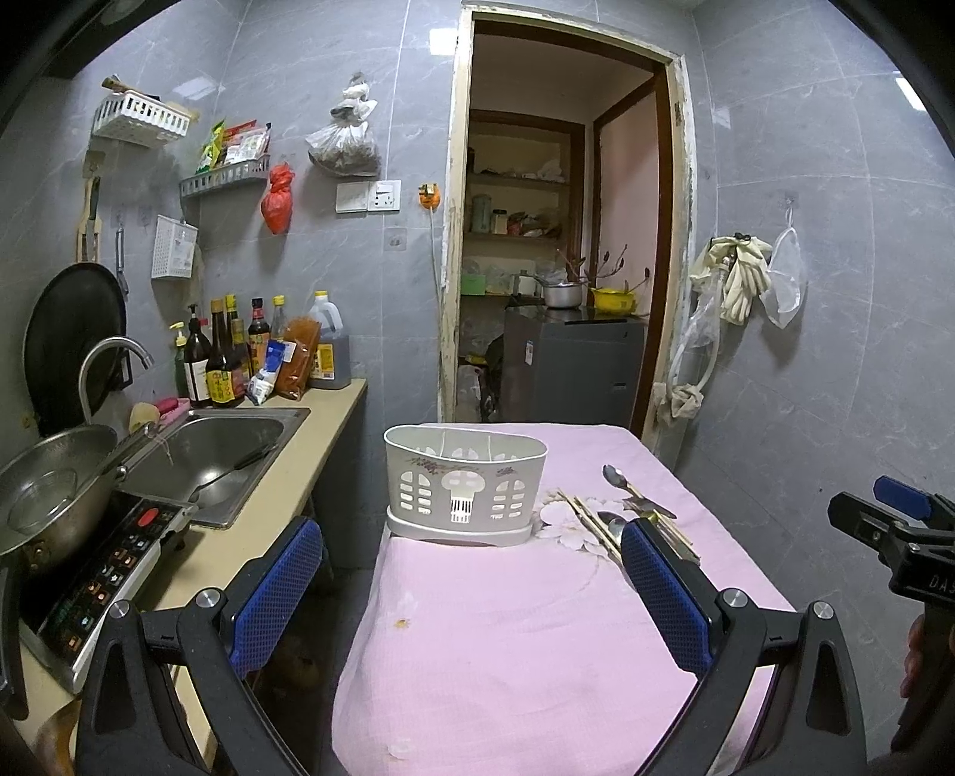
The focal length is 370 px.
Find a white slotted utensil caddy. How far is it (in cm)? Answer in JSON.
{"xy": [462, 486], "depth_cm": 40.4}
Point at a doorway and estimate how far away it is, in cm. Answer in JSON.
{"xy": [668, 238], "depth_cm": 97.5}
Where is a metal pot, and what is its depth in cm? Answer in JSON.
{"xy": [561, 295], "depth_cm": 163.2}
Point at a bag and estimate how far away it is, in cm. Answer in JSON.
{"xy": [276, 203], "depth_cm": 71.7}
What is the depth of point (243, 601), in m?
0.064
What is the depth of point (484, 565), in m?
0.409
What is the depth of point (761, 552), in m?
0.728
